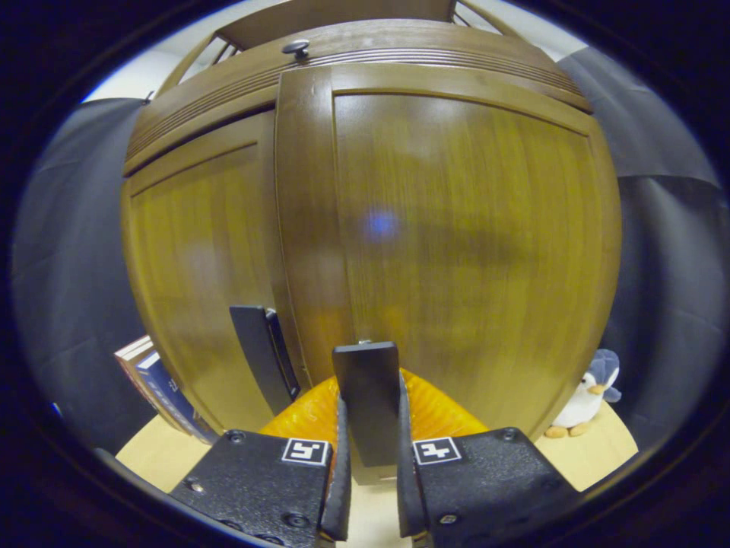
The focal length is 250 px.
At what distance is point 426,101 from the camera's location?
0.118 m

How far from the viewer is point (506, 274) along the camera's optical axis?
5.95 inches

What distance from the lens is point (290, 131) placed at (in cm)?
12.9

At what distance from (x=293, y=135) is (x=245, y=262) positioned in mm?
110

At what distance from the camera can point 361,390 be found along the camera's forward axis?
108 mm

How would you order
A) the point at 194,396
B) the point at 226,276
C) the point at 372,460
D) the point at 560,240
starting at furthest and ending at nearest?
the point at 194,396 → the point at 226,276 → the point at 560,240 → the point at 372,460

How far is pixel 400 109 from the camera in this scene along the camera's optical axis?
12.2 centimetres

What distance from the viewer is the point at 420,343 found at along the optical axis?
0.562 feet

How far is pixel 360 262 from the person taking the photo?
15.4cm

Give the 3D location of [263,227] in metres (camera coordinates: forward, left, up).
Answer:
(0.160, 0.072, 0.037)

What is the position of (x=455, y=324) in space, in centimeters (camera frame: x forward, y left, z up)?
(16.5, -6.6, -4.2)

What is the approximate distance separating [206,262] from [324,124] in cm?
15.2

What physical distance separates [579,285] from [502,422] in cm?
20.5

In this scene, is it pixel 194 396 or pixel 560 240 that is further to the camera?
pixel 194 396

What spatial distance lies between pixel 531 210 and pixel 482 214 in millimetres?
41

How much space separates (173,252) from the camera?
6.90 inches

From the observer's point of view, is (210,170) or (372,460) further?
(210,170)

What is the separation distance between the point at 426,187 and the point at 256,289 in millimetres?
148

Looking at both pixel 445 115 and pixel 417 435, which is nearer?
pixel 417 435

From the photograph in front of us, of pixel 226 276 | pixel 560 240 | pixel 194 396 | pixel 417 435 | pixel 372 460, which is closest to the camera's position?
pixel 417 435

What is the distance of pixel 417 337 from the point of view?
170 mm

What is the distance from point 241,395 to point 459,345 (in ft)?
0.826

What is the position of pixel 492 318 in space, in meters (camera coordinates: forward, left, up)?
(0.162, -0.095, -0.037)
